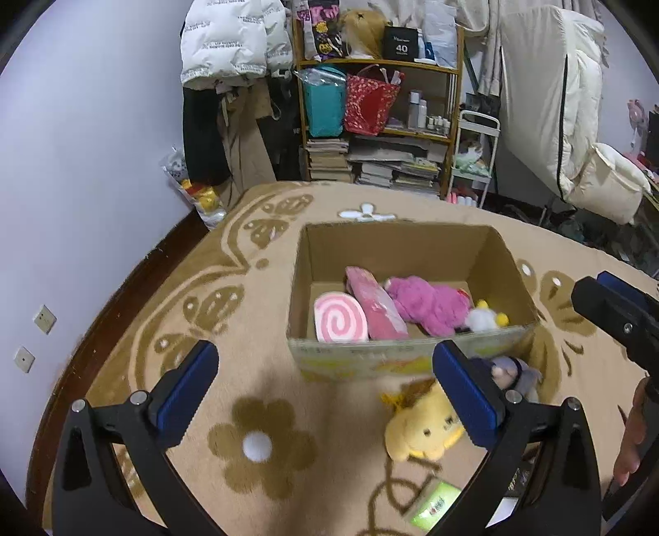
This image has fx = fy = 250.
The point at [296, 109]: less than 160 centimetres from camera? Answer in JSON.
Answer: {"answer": true}
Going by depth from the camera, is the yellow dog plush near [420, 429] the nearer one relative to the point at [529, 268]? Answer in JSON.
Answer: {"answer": true}
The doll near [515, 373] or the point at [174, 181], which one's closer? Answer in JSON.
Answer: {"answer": "doll near [515, 373]"}
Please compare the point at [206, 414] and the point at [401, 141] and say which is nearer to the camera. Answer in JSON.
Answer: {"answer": "point at [206, 414]"}
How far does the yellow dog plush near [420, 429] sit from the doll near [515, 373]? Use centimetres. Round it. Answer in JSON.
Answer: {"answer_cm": 11}
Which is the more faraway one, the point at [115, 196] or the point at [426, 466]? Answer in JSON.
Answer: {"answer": "point at [115, 196]"}
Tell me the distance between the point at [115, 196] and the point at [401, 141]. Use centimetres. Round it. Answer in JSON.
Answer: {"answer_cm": 128}
